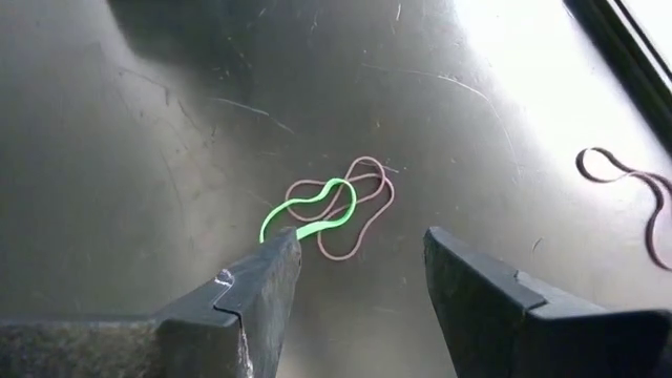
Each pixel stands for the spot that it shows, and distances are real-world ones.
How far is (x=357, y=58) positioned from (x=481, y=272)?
238mm

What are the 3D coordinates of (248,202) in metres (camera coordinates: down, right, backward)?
(0.010, -0.061, -0.239)

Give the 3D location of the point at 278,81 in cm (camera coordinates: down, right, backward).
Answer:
(-8.2, -4.4, -26.3)

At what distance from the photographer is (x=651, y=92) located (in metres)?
0.300

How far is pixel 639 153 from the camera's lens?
291 mm

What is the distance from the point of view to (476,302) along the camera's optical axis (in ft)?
0.243

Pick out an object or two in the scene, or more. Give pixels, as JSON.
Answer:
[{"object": "dull pinkish-brown band", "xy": [361, 210]}, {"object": "green band", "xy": [306, 210]}]

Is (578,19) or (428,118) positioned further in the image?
(578,19)

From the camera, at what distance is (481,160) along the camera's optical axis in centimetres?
27.0

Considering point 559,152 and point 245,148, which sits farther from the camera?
point 559,152

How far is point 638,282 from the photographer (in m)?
0.263

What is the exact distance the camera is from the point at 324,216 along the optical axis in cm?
24.3

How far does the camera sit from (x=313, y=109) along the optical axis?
26.1 centimetres

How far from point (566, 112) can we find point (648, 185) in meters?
0.090

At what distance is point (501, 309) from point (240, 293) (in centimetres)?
5.0

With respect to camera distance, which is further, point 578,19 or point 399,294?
point 578,19

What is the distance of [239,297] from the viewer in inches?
2.47

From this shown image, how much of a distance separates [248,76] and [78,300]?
0.621 feet
